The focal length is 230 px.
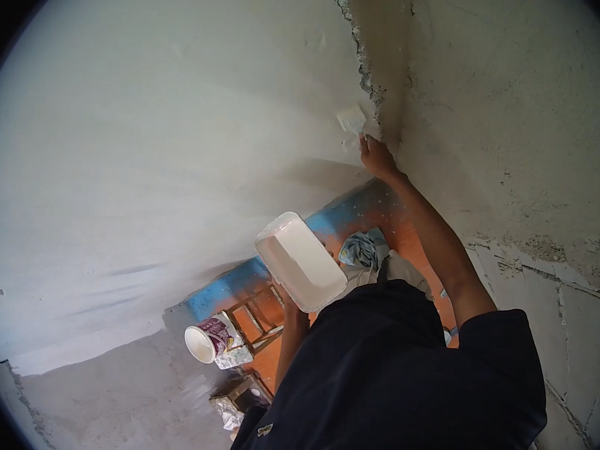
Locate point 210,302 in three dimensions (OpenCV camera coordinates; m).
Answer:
(-0.846, 0.712, 1.956)

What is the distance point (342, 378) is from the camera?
26.2cm

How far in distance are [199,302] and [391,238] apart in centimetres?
178.0

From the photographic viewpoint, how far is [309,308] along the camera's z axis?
0.42m

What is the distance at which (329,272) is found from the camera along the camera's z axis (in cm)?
43.2

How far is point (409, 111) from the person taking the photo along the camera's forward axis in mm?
609

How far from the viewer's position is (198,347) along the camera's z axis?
0.92m

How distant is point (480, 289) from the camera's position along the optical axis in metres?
0.28

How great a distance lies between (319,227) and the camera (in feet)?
5.18

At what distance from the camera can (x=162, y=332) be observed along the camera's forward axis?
5.350ft

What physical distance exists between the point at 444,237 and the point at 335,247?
114.6 cm

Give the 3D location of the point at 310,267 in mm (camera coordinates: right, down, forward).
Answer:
(21, 88, 481)

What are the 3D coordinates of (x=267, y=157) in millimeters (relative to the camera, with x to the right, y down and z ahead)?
(-84, -170, 561)

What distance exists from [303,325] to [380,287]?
193 millimetres

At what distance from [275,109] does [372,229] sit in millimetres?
1196

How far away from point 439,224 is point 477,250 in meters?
0.66

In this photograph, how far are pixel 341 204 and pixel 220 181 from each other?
3.598ft

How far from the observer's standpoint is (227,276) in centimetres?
186.1
